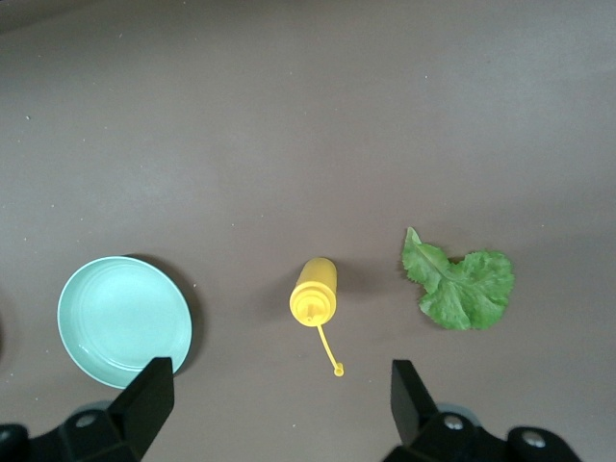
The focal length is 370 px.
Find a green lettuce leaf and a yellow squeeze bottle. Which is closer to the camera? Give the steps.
Green lettuce leaf: at (467, 293), depth ≈ 49.5 cm
Yellow squeeze bottle: at (313, 297), depth ≈ 36.6 cm
Comparison: 36.6 < 49.5
Closer to the camera: yellow squeeze bottle
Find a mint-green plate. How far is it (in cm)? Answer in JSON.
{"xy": [122, 312], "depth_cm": 54.4}
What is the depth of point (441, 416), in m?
0.11
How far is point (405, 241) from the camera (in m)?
0.50
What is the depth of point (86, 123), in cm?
51.5
